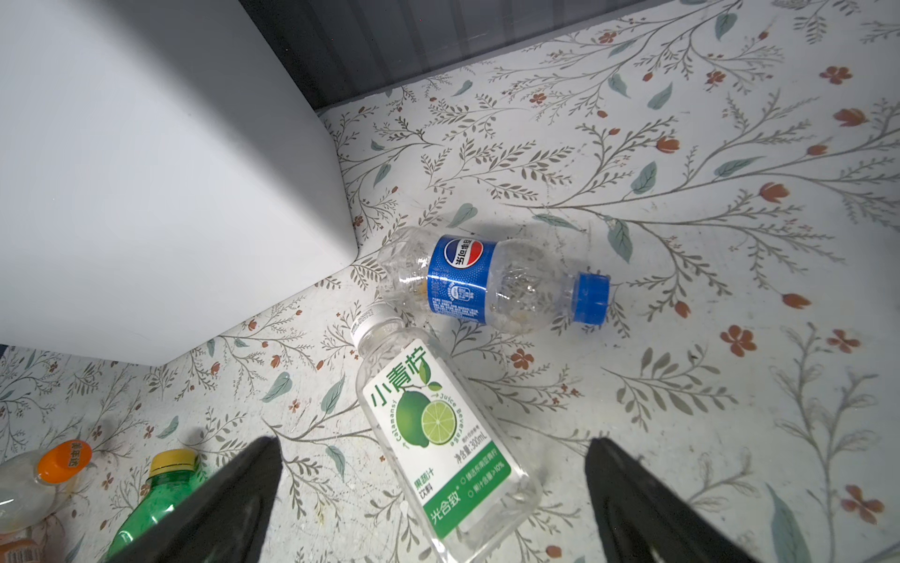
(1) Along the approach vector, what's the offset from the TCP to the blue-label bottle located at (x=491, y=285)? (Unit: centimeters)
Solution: Around 11.3 centimeters.
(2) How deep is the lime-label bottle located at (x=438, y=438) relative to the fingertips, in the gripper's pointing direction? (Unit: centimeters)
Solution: Around 6.4 centimeters.
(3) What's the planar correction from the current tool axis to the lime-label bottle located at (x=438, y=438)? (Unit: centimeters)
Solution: Right 0.5 centimeters / down 7.7 centimeters.
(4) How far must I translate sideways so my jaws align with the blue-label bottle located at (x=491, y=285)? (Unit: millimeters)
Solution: Right 39 millimeters.
